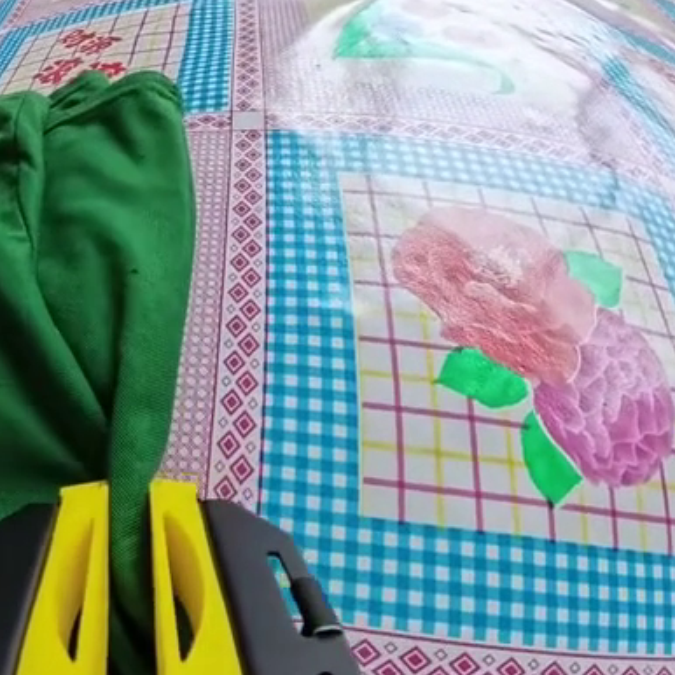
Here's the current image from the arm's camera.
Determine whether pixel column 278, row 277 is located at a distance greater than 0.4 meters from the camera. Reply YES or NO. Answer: NO
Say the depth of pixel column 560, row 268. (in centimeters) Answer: 23.3 centimeters
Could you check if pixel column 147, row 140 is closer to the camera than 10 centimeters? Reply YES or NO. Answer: NO
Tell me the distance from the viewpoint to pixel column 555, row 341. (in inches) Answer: 8.3 inches
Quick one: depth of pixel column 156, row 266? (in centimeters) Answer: 19.0 centimeters
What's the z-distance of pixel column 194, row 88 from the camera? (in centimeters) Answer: 30.3 centimeters
